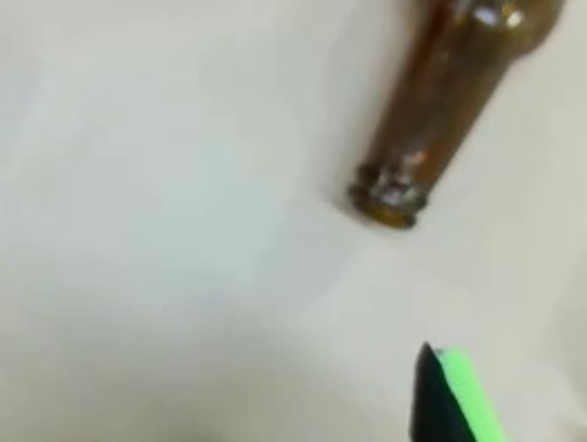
the spot at pixel (376, 358) distance from lens: 288 mm
the spot at pixel (143, 36) depth (from camera): 273 mm
estimated depth of the spot at pixel (420, 231): 295 mm
Distance (the spot at pixel (420, 231), the spot at pixel (405, 302)): 26 mm
the spot at pixel (353, 347) observed depth: 286 mm
